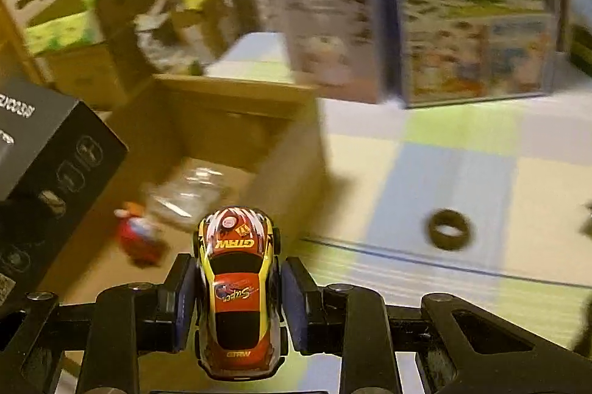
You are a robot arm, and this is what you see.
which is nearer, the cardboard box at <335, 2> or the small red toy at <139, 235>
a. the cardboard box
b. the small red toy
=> b.
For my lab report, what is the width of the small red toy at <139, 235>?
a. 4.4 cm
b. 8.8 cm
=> a.
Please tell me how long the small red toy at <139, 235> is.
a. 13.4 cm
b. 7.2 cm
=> b.
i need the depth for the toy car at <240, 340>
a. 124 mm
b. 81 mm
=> a.
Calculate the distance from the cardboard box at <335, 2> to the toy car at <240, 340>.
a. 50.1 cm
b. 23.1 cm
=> a.
